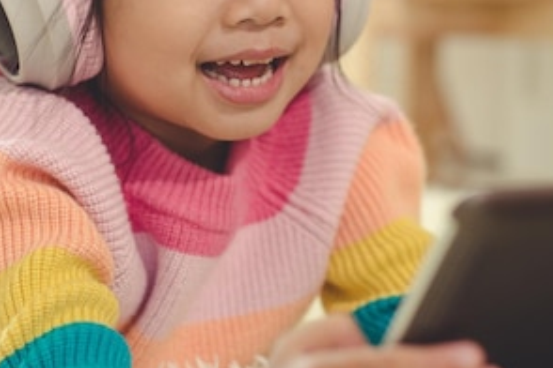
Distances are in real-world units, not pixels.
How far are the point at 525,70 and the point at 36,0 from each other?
2.00 meters

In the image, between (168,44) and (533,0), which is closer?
(168,44)

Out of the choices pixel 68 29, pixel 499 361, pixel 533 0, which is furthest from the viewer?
pixel 533 0

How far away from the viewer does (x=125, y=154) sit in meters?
0.83

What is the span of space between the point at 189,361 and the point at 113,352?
21 centimetres

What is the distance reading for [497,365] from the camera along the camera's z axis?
0.53m

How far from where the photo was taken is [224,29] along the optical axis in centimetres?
76

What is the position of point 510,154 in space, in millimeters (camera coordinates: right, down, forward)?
(455, -56, 2708)

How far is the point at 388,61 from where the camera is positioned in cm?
299

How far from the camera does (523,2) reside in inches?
80.4

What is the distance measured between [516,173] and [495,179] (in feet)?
0.31

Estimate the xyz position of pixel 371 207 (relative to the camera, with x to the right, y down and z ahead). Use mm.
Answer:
(62, 15, 911)

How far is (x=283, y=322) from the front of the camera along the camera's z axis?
2.99ft

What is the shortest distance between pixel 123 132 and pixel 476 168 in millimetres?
1914

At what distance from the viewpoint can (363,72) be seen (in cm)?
260

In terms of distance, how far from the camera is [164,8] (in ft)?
2.48

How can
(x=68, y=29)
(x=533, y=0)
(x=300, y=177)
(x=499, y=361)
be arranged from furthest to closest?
1. (x=533, y=0)
2. (x=300, y=177)
3. (x=68, y=29)
4. (x=499, y=361)

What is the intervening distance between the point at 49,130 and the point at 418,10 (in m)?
1.42

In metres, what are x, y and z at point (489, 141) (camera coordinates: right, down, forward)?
(0.42, -0.08, 2.77)

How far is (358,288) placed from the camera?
92cm

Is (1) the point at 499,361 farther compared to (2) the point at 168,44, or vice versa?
(2) the point at 168,44

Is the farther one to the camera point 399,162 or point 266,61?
point 399,162

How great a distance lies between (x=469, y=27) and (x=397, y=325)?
165 cm
